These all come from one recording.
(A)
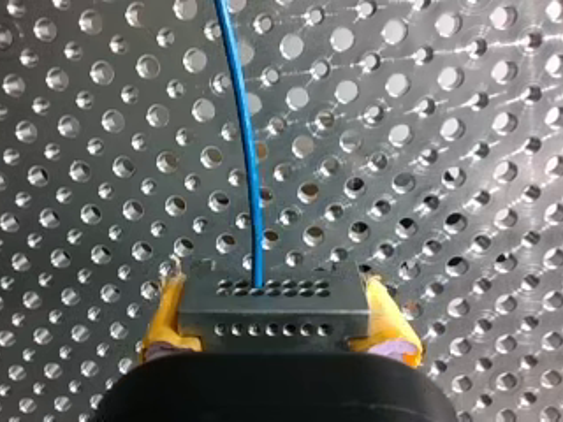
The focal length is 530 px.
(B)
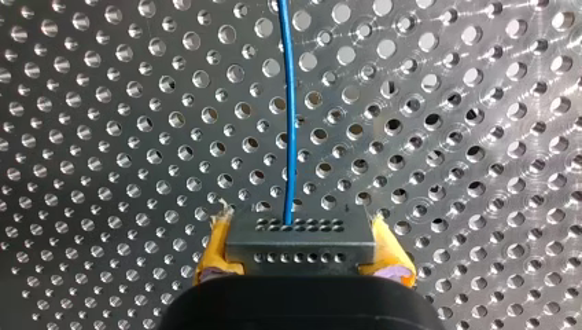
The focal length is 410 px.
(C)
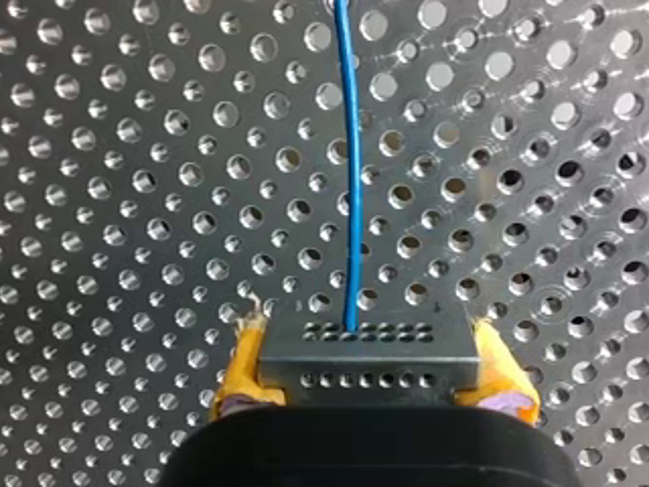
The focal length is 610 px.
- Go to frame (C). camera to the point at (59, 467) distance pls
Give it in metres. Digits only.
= 0.310
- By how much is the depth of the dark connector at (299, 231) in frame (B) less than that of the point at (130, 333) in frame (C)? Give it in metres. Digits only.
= 0.159
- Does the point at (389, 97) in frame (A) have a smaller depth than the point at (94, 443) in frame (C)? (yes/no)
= yes
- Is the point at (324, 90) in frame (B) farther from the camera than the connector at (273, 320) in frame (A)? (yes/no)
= yes
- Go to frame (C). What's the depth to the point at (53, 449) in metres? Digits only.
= 0.306
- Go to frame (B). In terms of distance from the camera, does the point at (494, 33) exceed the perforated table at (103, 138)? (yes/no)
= no
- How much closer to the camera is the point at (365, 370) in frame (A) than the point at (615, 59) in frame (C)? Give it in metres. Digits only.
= 0.119
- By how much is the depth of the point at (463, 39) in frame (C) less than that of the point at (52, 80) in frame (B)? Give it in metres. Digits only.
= 0.036
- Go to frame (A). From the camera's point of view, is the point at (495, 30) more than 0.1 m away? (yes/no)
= yes
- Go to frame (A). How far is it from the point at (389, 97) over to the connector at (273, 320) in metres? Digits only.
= 0.135
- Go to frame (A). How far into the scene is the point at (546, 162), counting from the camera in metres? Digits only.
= 0.220
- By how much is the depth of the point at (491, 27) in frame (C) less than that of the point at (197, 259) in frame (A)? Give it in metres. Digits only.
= 0.038
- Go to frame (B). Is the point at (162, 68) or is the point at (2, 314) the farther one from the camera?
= point at (2, 314)
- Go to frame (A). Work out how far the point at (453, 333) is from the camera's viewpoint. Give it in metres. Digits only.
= 0.245
